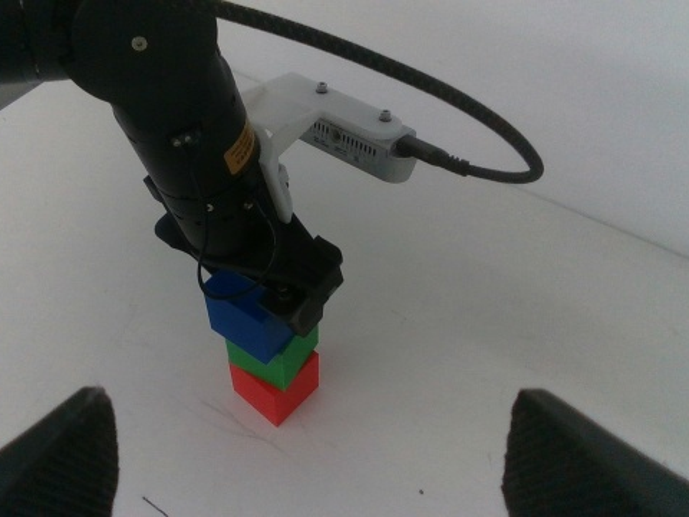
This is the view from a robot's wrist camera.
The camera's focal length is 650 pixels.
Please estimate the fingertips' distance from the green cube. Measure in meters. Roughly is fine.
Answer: 0.35 meters.
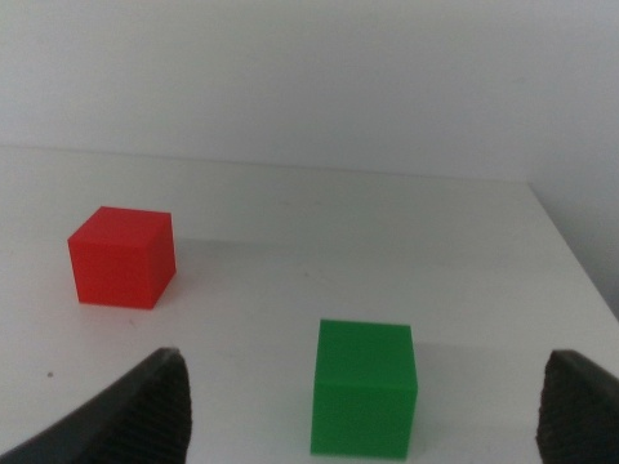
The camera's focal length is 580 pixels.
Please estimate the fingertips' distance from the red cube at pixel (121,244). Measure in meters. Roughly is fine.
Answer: 0.30 meters.
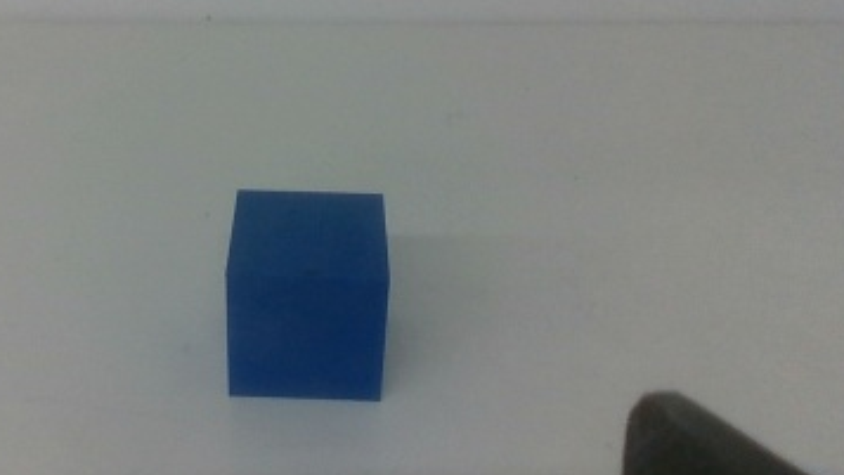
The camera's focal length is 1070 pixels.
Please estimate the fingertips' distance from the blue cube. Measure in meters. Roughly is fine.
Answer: 0.21 meters.
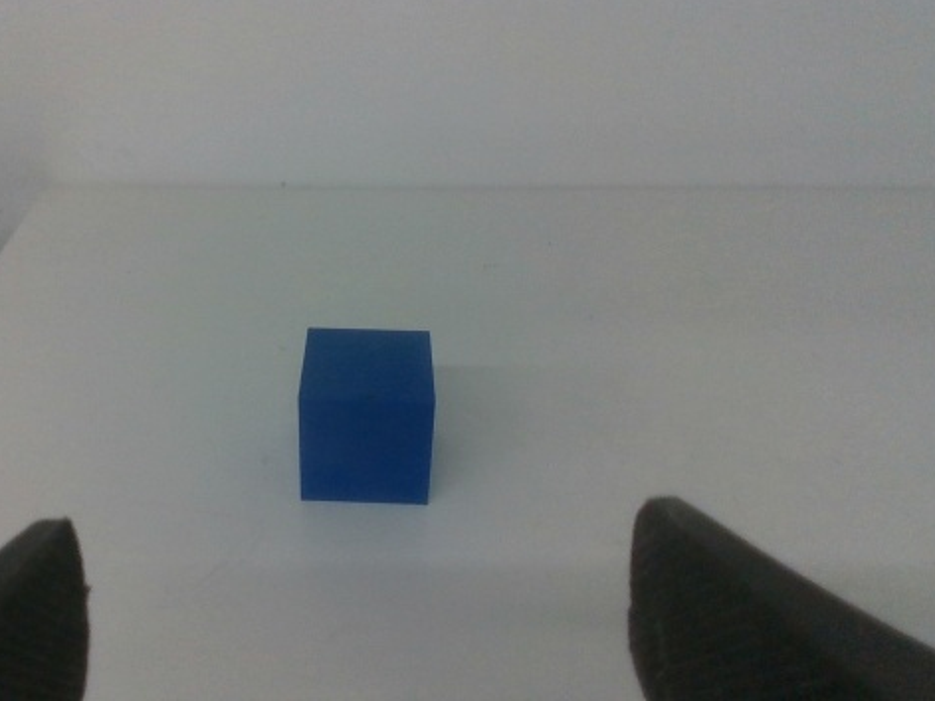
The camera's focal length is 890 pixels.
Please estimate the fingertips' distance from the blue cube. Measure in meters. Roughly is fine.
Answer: 0.21 meters.
